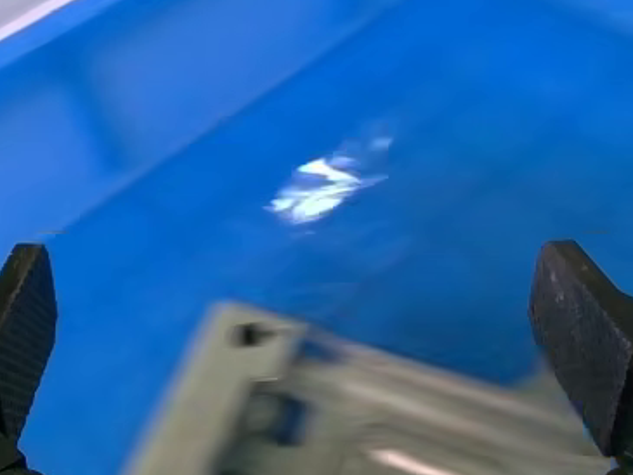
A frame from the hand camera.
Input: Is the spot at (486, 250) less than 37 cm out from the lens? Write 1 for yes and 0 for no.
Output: 1
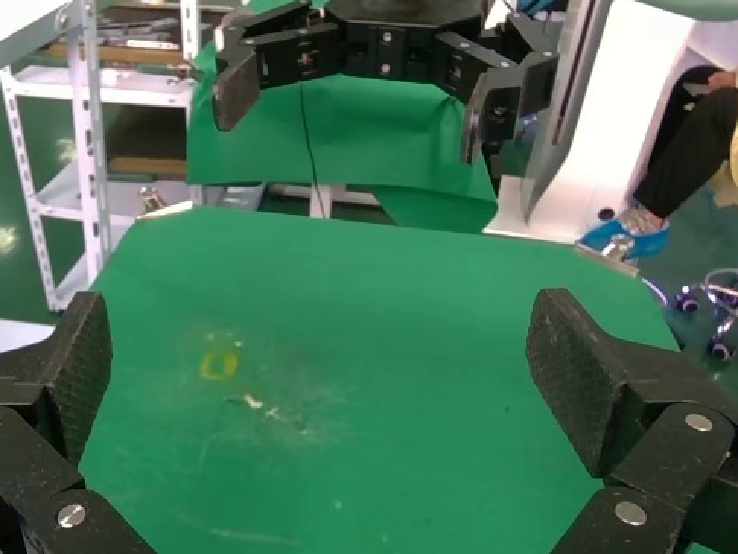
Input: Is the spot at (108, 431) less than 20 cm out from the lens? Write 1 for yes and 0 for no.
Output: 0
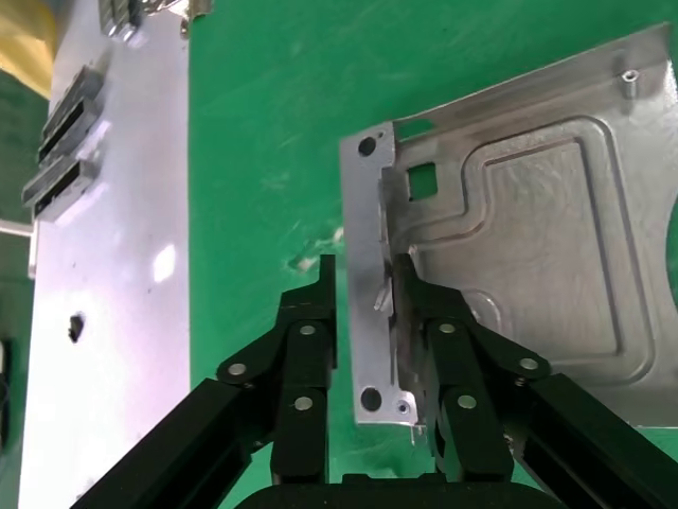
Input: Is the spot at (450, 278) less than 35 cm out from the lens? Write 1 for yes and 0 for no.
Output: 1
